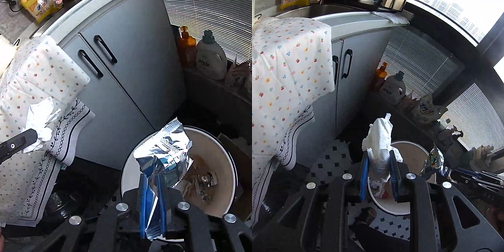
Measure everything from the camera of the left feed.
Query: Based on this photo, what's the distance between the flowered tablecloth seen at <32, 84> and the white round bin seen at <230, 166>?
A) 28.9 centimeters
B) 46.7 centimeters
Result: B
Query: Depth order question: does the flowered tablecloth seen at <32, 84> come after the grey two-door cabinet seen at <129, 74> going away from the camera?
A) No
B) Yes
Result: A
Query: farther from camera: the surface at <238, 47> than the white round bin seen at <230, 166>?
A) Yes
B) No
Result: A
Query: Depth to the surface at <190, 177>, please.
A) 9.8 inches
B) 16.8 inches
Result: B
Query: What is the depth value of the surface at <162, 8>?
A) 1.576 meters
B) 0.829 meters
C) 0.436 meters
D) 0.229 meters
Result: C
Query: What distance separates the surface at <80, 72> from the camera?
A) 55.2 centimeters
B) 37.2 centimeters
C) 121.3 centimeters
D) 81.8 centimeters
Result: B
